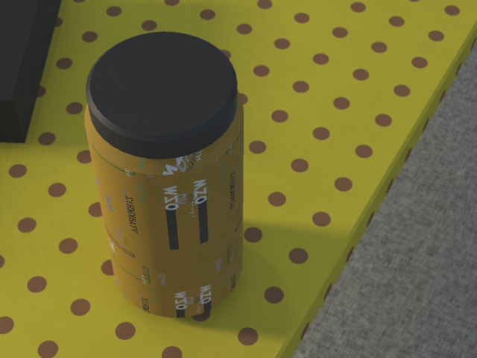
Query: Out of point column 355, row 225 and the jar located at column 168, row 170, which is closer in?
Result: the jar located at column 168, row 170
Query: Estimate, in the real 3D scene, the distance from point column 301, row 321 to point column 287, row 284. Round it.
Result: 2 cm
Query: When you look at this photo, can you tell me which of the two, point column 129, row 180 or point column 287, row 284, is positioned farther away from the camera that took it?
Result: point column 287, row 284
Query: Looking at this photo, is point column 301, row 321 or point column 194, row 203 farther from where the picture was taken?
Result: point column 301, row 321
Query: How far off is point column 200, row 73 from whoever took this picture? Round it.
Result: 40 cm
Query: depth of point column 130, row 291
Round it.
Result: 49 cm
